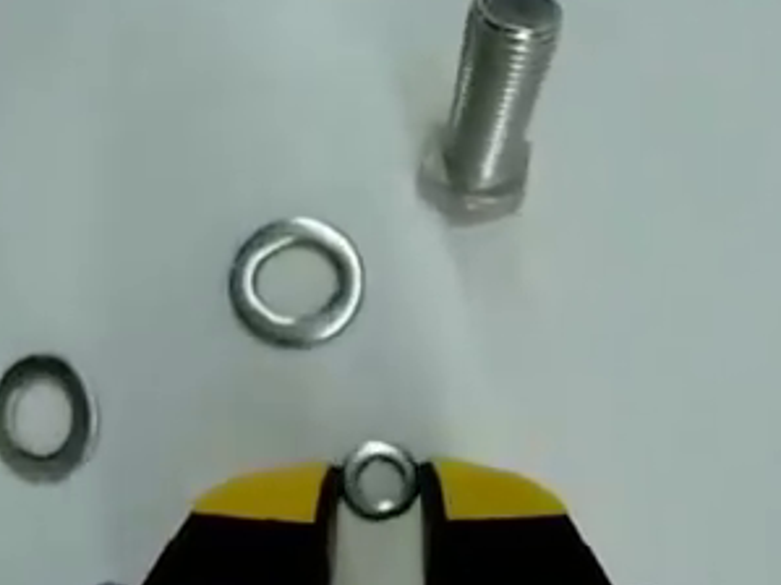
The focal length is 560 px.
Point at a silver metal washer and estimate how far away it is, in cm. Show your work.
Position in the image: (288, 330)
Edges: (231, 282), (361, 282)
Apparent span = 361 − 231 = 130 px
Real span ≈ 3.5 cm
Distance = focal length × real span ÷ apparent span = 560 × 3.5 ÷ 130 = 15.1 cm
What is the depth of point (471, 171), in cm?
14.1
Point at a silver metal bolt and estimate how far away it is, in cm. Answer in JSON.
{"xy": [474, 173], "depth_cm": 14.1}
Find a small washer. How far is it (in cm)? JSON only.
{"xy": [374, 453], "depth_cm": 12.4}
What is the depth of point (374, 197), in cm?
15.8
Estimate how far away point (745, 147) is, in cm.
16.4
